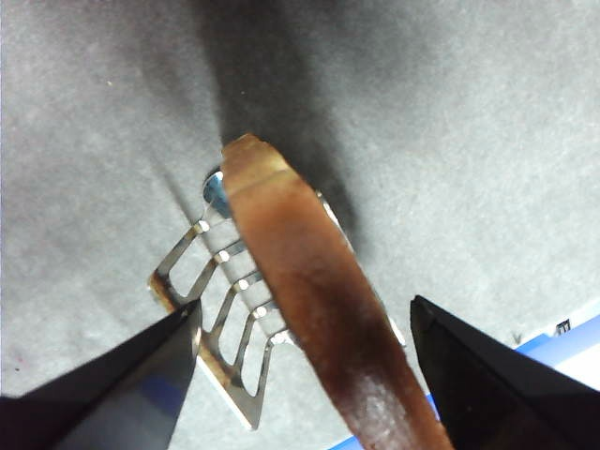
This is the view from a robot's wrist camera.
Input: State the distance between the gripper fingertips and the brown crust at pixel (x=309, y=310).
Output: 1.7 cm.
